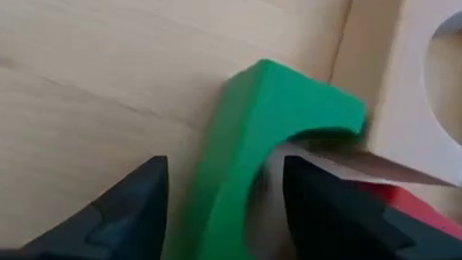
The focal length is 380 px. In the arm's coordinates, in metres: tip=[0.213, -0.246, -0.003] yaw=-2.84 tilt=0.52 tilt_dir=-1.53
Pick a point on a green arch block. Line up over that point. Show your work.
Green arch block: at (239, 193)
Where the gripper would land: (227, 174)
Offset right in the picture ≈ -0.001 m
Offset up in the picture ≈ -0.004 m
Picture right, in the arm's axes = (cos(yaw), sin(yaw)) = (cos(-2.84), sin(-2.84)) = (-0.955, -0.297)
Picture up, in the arm's axes = (-sin(yaw), cos(yaw)) = (0.297, -0.955)
Move = offset right × picture right + offset up × picture up = -0.001 × (-0.955, -0.297) + (-0.004) × (0.297, -0.955) = (0.000, 0.004) m
Goal = tip + move = (0.213, -0.246) + (0.000, 0.004) = (0.213, -0.242) m
Distance to move = √(0.000² + 0.004²) = 0.004 m
Lined up already (within 0.02 m)? 0.004 < 0.02, so yes
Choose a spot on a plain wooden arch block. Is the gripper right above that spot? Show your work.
Plain wooden arch block: at (406, 55)
Where the gripper would land: (227, 174)
Offset right in the picture ≈ 0.049 m
Offset up in the picture ≈ 0.034 m
Picture right, in the arm's axes = (cos(yaw), sin(yaw)) = (cos(-2.84), sin(-2.84)) = (-0.955, -0.297)
Picture up, in the arm's axes = (-sin(yaw), cos(yaw)) = (0.297, -0.955)
Move = offset right × picture right + offset up × picture up = 0.049 × (-0.955, -0.297) + 0.034 × (0.297, -0.955) = (-0.037, -0.047) m
Goal = tip + move = (0.213, -0.246) + (-0.037, -0.047) = (0.176, -0.293) m
Distance to move = √((-0.037)² + (-0.047)²) = 0.060 m
Lined up (within 0.02 m)? 0.060 ≥ 0.02, so no
